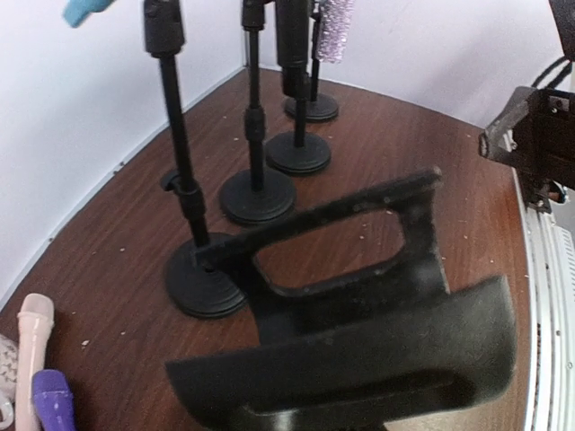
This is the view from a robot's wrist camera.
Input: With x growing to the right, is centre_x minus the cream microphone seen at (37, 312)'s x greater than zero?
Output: Yes
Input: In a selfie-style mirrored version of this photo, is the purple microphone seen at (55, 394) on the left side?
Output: No
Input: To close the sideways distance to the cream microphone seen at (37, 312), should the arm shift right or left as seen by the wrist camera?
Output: Left
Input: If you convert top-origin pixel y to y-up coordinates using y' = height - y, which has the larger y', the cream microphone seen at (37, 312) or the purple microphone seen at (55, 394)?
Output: The cream microphone
